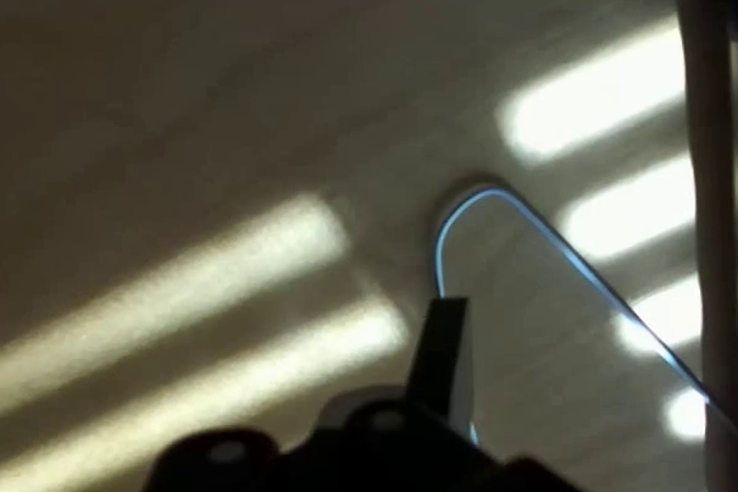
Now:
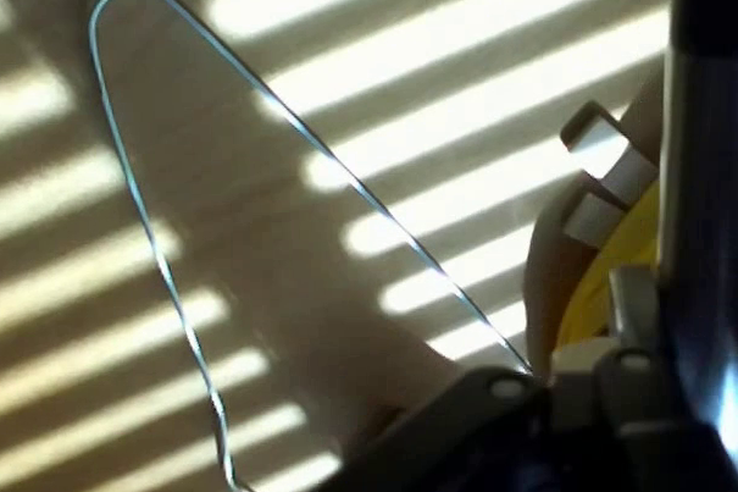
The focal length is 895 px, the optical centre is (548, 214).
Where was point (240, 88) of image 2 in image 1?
[599, 313]
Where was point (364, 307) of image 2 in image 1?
out of view
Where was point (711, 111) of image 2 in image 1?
moved
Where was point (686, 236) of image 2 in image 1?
moved
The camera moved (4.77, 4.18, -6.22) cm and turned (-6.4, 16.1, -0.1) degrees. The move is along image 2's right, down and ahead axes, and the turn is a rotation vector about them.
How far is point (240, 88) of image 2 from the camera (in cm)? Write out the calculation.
Match in image 1: (599, 313)
Lens distortion: small
Corrected for the turn = (599, 313) rotated by (6.4, -16.1, 0.1) degrees = (344, 213)
Disparity in y = 213 - 88 = 125 px
Pixels from centre = 213 - 214 = -1 px
Depth = (focal length · move down - pixels from centre · move ahead) / disparity = (895 · 4.18 - (-1) · (-6.22)) / 125 = (3741.1 - 6.22) / 125 = 3734.88 / 125 = 29.9 cm
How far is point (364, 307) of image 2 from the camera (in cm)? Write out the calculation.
Match in image 1: out of view, so can't triangulate
Depth by eye ≈ 34.6 cm
